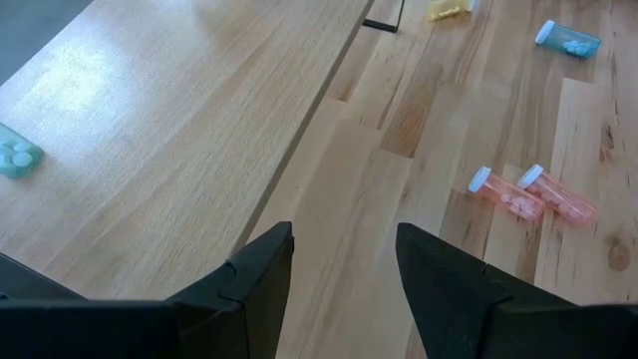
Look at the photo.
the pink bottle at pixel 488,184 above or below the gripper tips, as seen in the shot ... above
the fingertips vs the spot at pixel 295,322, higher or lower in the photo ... higher
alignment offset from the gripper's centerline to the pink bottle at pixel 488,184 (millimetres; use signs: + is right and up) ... (155, -56)
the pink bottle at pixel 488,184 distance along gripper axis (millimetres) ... 202
